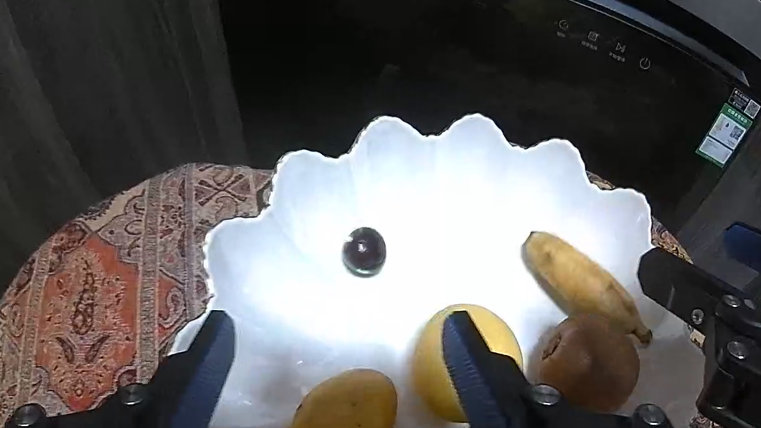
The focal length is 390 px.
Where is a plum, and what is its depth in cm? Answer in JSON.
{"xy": [364, 252], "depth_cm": 22.5}
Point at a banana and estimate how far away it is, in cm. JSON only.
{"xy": [583, 284], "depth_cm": 19.8}
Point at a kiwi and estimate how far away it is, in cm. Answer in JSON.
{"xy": [590, 364], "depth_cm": 15.5}
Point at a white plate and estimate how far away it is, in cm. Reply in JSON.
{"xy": [471, 147], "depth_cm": 23.9}
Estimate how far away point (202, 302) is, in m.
0.240
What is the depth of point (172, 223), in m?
0.279
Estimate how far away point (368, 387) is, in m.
0.177
